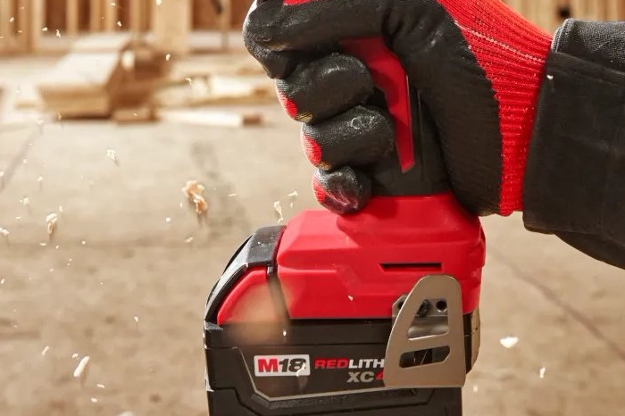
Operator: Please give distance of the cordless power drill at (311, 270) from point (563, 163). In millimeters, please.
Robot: 94 millimeters
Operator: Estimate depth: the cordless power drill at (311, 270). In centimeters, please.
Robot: 39.6 centimeters
